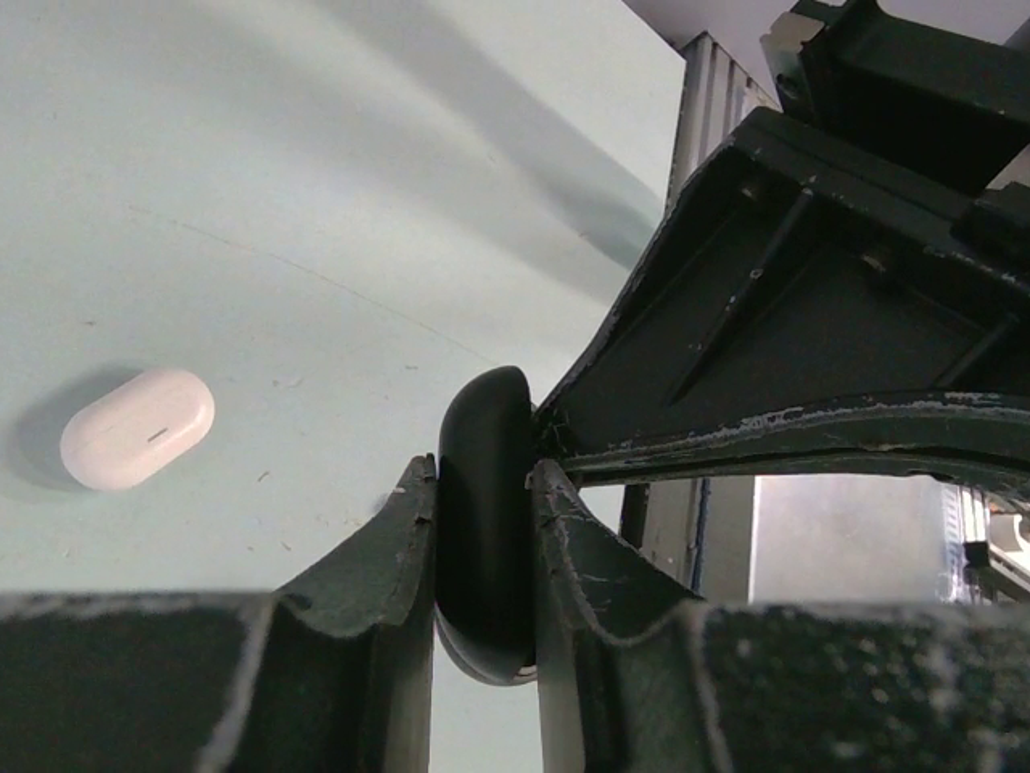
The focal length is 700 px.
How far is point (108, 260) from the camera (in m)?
0.333
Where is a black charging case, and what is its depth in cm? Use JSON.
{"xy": [486, 435], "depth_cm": 14.1}
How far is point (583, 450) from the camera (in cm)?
14.9
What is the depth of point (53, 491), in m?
0.297
